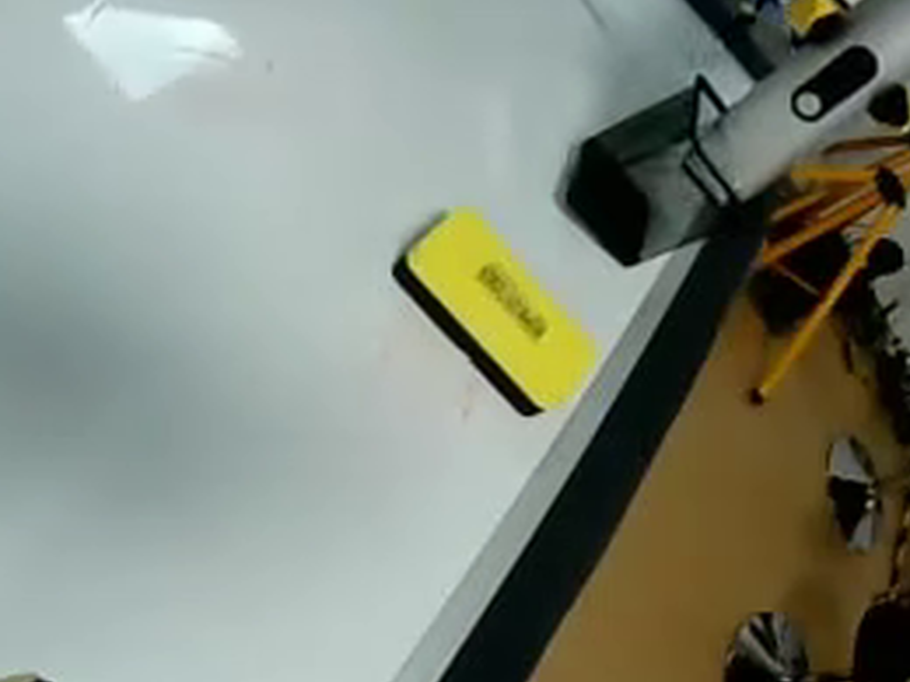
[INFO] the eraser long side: 0.114 m
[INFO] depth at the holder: 0.433 m
